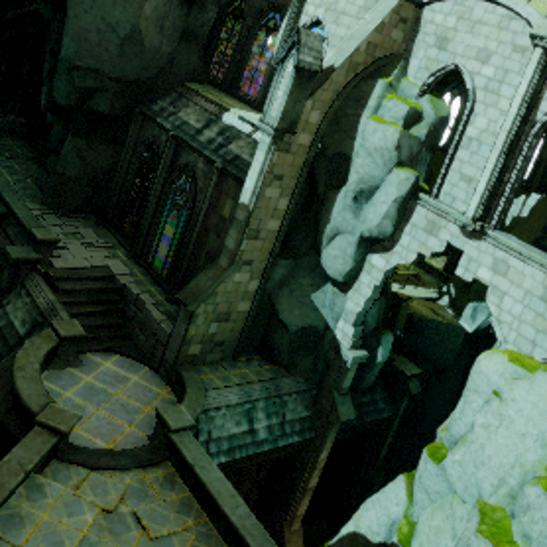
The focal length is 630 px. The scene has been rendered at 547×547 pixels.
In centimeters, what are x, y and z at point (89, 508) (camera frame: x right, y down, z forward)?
(-454, 562, 1754)

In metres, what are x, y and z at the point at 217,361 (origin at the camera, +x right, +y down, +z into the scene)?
(-2.00, 2.96, 24.41)

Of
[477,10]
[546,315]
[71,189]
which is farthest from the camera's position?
[71,189]

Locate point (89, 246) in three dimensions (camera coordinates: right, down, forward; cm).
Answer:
(-772, -135, 2736)

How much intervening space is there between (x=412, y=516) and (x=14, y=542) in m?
9.03

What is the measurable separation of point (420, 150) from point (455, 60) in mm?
3394

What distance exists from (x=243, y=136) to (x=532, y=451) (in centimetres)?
1536

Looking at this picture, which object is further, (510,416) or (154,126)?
(154,126)

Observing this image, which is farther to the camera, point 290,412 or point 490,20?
point 290,412

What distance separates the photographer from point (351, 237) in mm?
22907

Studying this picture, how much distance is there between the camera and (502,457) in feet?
45.1

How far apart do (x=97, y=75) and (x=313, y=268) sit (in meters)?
12.5

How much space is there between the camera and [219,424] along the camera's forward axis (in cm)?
2260

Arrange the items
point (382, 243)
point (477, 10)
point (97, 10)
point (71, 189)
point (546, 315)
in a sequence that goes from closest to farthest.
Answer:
point (546, 315) < point (477, 10) < point (382, 243) < point (97, 10) < point (71, 189)

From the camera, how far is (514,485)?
13.3 metres

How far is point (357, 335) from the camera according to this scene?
2430cm

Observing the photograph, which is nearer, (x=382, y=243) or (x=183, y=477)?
(x=183, y=477)

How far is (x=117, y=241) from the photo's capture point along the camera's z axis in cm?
2890

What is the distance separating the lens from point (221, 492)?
1861 centimetres

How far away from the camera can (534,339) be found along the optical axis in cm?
1889

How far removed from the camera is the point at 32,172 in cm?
3305

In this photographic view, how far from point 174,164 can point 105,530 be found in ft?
45.2

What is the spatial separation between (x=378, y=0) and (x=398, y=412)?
56.8 ft
